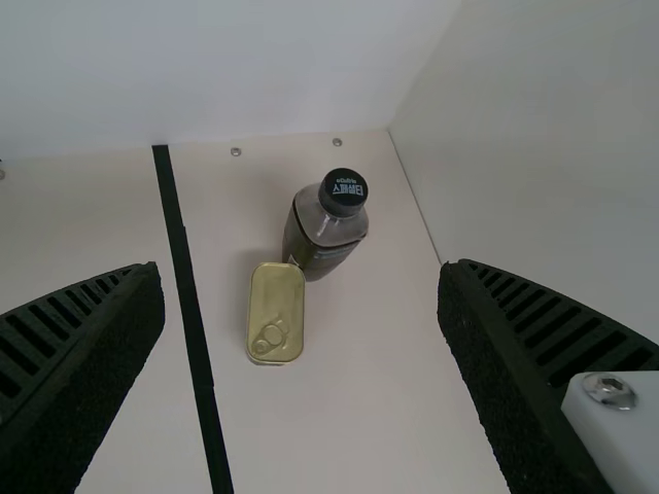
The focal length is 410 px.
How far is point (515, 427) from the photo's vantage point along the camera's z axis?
0.070 metres

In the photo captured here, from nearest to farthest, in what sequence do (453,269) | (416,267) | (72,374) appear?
(72,374) → (453,269) → (416,267)

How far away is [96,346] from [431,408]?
0.435 meters

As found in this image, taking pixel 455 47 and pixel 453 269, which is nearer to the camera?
pixel 453 269

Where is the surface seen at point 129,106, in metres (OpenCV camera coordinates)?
(-0.213, -0.148, 0.425)

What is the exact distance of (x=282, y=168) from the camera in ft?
1.721

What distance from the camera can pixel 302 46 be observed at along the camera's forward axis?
0.421 meters

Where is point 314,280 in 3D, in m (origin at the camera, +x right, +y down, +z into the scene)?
(-0.018, 0.039, 0.468)

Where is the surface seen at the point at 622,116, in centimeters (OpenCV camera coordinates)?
(21.6, -9.6, 29.6)

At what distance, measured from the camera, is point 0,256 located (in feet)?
1.316

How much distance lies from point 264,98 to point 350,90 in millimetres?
109

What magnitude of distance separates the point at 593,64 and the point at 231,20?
308mm

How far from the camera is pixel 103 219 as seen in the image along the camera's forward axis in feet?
1.446

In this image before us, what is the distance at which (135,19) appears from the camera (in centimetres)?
34.2

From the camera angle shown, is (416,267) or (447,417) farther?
(416,267)

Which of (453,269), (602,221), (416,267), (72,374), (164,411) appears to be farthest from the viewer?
(416,267)

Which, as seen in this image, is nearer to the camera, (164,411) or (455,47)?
(164,411)

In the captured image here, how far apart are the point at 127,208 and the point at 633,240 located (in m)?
0.483

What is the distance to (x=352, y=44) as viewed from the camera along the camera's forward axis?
43.7 cm

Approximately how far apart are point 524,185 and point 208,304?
0.344m

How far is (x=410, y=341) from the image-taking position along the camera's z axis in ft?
1.561

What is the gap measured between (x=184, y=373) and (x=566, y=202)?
39.2 centimetres

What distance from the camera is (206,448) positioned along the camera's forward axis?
381 mm
